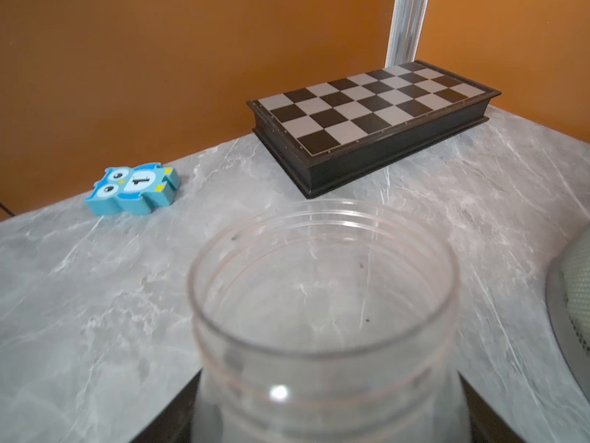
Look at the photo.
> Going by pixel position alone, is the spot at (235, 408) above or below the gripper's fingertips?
The spot at (235, 408) appears below the gripper's fingertips in the shot.
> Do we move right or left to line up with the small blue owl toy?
For the small blue owl toy, it's left.
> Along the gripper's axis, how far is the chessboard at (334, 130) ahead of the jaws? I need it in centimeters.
Around 22.4 centimeters forward.
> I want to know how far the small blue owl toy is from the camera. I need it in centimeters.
It's 23.6 centimeters away.
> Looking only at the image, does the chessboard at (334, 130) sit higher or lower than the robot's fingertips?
The chessboard at (334, 130) is higher in the image.
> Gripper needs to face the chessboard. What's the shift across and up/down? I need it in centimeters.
You'd go 0.4 centimeters right and 4.5 centimeters up.
